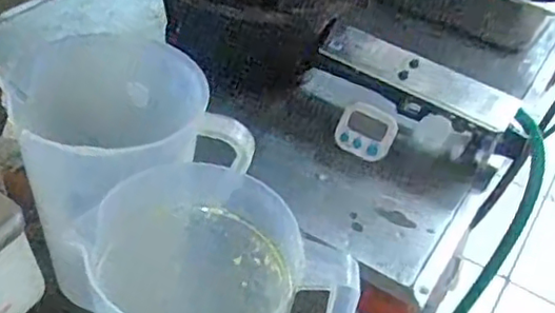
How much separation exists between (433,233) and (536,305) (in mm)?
1207

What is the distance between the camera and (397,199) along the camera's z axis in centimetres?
77.1

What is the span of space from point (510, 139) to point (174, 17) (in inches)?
17.28

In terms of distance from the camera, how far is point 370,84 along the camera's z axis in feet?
2.82

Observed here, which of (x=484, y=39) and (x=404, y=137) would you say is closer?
(x=404, y=137)

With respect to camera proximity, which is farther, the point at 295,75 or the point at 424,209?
the point at 295,75

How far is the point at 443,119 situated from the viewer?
0.84 meters

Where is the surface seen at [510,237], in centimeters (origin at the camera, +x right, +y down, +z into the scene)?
(32.0, 11.2, 93.8)

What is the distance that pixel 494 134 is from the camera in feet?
2.69

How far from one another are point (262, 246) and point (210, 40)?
434 mm

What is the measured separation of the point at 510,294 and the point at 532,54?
910mm

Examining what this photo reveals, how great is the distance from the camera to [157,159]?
444 mm

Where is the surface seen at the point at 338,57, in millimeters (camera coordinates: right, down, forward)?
(77, -127, 855)

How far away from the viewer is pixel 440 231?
727mm

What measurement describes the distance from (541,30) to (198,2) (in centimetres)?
54.2

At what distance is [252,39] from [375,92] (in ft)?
0.57

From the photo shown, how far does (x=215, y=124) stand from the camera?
49.7cm

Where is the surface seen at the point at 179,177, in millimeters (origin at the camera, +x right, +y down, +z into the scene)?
(-67, 14, 450)

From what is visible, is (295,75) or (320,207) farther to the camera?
(295,75)

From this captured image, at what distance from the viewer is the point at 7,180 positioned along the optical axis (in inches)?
23.32

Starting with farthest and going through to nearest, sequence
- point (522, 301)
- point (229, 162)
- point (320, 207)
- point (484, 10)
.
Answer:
point (522, 301), point (484, 10), point (320, 207), point (229, 162)

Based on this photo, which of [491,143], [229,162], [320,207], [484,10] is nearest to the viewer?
[229,162]

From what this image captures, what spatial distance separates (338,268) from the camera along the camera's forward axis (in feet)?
1.31
